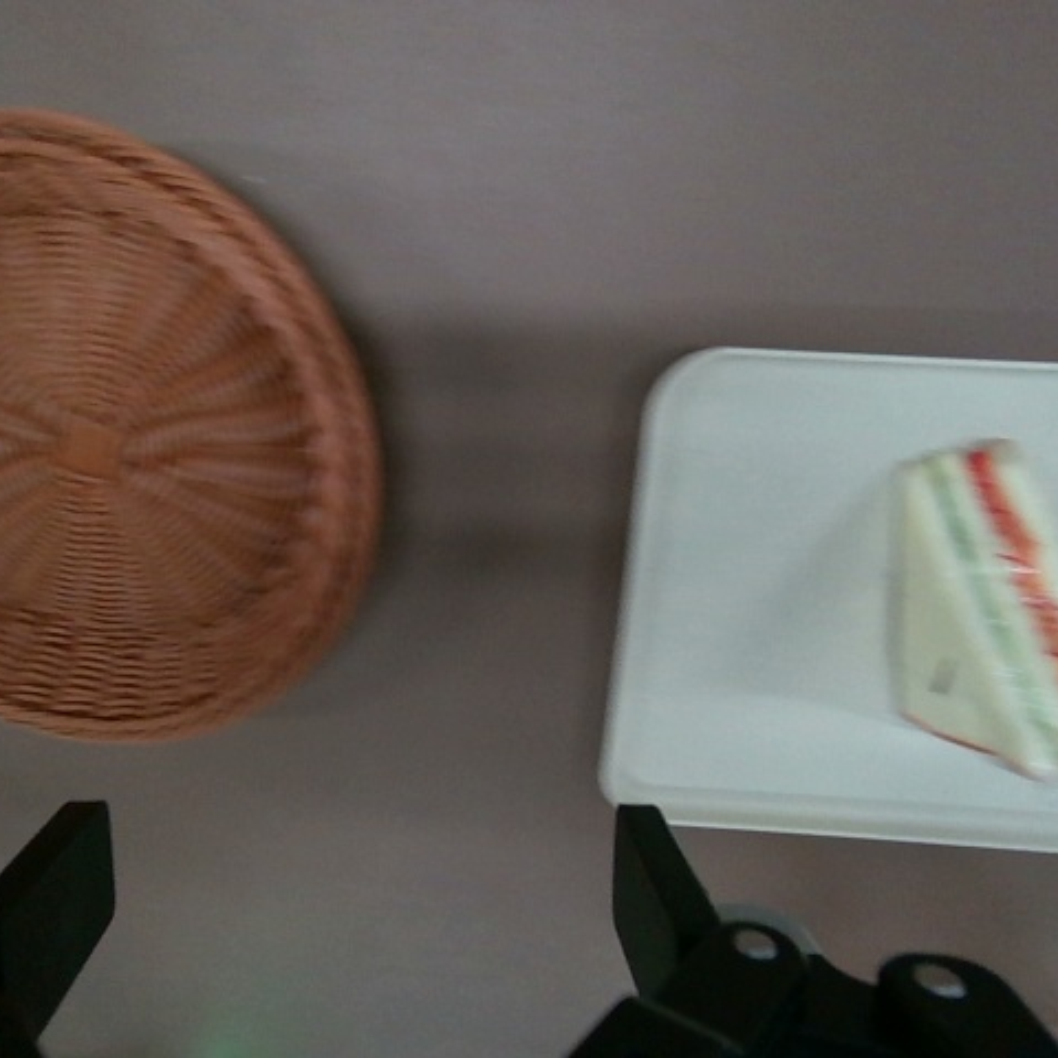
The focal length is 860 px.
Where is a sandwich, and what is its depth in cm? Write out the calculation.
Position in the image: (1001, 620)
Edges: (925, 454), (1032, 776)
Span in pixels = √((1032 - 925)² + (776 - 454)²) = 339 px
Real span ≈ 14.9 cm
Depth = focal length × real span / span in pixels = 860 × 14.9 / 339 = 37.8 cm
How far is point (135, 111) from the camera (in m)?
0.38
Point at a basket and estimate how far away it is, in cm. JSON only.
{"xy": [56, 422], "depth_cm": 42.0}
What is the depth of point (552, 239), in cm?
38.1
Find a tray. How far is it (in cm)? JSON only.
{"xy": [759, 574], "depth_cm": 43.2}
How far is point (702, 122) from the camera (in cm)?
35.9
